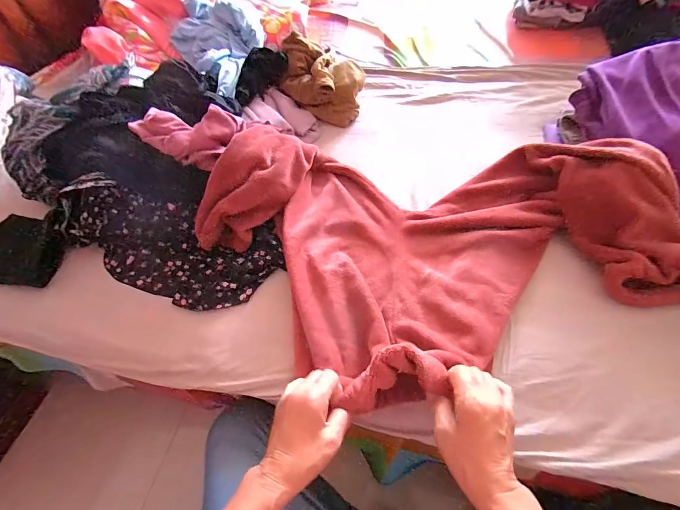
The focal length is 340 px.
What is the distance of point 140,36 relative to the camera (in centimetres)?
105.9

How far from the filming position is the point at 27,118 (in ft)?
2.306

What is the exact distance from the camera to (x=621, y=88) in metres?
0.572

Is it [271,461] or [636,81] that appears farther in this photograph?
[636,81]

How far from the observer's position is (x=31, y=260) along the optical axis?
2.095 feet

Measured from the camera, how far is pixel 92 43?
948 mm

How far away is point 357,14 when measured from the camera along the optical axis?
1247 mm

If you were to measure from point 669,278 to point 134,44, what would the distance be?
1399 mm

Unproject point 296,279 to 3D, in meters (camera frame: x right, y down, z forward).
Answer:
(-0.070, 0.039, 0.534)

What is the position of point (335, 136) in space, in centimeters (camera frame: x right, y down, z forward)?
(-1.0, -28.2, 79.6)

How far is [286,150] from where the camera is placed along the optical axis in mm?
619

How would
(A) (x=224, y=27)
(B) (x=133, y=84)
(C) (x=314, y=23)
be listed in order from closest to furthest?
1. (B) (x=133, y=84)
2. (A) (x=224, y=27)
3. (C) (x=314, y=23)

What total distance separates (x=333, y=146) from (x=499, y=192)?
1.211ft

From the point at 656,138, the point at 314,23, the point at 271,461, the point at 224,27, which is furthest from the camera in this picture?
the point at 314,23

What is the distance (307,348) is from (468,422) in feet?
0.766

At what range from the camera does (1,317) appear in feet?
2.110

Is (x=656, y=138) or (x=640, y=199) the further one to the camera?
(x=656, y=138)

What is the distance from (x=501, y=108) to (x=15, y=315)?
1.121 metres

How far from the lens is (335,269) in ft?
1.790

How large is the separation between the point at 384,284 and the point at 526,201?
28.6cm

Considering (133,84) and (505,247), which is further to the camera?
(133,84)

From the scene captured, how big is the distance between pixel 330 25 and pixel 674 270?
1237mm

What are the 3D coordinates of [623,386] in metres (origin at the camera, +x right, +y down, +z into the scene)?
(0.362, 0.168, 0.429)
